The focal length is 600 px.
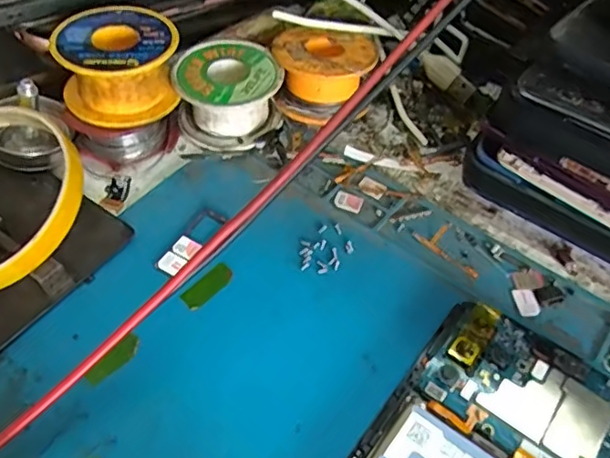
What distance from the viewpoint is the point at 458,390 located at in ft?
0.70

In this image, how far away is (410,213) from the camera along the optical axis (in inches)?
10.89

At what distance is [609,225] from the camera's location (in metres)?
0.24

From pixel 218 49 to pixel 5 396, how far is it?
18.6 cm

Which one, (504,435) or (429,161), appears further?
(429,161)

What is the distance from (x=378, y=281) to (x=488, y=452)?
0.08 meters

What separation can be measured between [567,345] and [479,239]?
0.06m

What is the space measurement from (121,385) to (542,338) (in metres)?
0.16

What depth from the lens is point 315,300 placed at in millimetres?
245

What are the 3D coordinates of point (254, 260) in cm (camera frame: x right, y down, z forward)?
(-2.1, 1.3, 25.3)

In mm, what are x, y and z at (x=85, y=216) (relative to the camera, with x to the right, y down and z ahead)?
(-95, -5, 257)

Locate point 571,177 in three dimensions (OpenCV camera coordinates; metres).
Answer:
(0.106, -0.020, 0.236)

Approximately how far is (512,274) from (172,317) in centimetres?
14.4

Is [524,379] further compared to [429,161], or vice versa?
[429,161]

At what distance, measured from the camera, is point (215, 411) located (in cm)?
21.3

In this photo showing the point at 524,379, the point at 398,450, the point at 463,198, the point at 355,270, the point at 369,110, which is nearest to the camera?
the point at 398,450

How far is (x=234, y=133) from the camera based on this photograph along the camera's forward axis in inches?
11.72

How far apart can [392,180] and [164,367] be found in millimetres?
139

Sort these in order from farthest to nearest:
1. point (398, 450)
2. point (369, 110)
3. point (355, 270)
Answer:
point (369, 110)
point (355, 270)
point (398, 450)

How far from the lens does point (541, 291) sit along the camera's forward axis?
25.1 cm

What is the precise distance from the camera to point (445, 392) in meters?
0.21

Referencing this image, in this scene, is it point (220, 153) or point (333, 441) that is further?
point (220, 153)

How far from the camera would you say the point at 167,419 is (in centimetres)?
21.1
